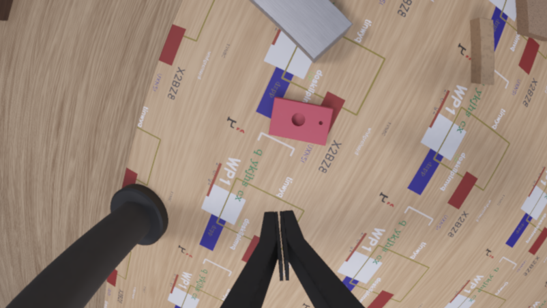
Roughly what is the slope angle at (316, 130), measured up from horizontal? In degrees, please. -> Approx. 0 deg.
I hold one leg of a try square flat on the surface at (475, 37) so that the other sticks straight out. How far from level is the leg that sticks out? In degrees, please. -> Approx. 0 deg.
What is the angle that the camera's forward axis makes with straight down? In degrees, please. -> Approx. 17 deg.
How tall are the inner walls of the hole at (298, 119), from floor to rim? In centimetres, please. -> Approx. 1.0 centimetres.
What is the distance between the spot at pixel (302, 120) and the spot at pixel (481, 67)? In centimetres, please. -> Approx. 21.3 centimetres.
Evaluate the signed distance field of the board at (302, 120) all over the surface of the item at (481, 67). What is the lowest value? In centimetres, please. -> Approx. 17.1 centimetres.
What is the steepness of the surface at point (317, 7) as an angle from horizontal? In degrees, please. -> Approx. 0 deg.
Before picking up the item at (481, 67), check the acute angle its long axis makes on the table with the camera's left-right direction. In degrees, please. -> Approx. 88 deg.
